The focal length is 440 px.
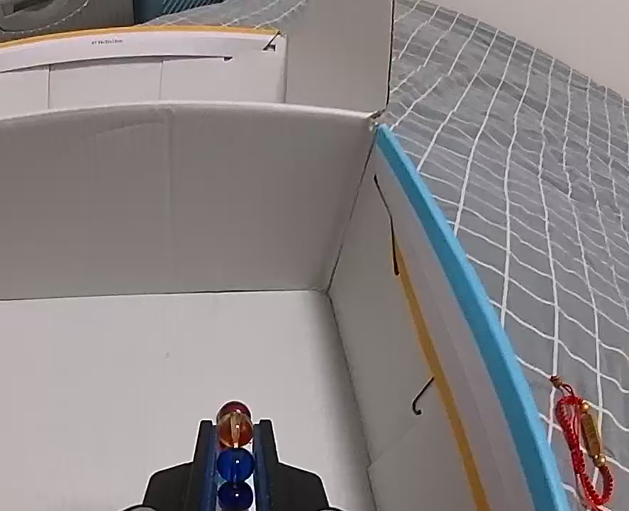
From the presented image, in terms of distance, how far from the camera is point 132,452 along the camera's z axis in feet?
0.584

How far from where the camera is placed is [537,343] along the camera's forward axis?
28.4 centimetres

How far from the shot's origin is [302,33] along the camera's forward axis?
1.147 feet

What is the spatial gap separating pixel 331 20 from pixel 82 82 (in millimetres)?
237

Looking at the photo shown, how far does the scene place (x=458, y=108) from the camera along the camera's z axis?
629mm

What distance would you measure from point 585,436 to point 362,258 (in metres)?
0.197

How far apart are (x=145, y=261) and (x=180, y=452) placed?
0.105 meters

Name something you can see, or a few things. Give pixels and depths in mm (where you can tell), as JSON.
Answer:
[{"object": "multicoloured bead bracelet", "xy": [235, 470]}, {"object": "grey checked bedspread", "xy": [583, 221], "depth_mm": 475}]

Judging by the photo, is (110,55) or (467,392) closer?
(467,392)

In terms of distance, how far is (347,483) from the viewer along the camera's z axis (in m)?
0.190

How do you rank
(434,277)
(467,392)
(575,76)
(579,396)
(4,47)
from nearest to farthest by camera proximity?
1. (467,392)
2. (434,277)
3. (579,396)
4. (4,47)
5. (575,76)

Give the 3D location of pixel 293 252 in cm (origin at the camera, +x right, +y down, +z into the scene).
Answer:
(-1.2, -0.2, 24.9)

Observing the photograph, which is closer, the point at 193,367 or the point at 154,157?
the point at 154,157

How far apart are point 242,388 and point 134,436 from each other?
61 mm

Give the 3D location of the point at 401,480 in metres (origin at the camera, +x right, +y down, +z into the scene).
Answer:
(0.040, 0.093, 0.168)

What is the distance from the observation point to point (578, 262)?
0.389 metres

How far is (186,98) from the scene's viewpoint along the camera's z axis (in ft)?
1.253

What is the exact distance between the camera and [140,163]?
0.617ft
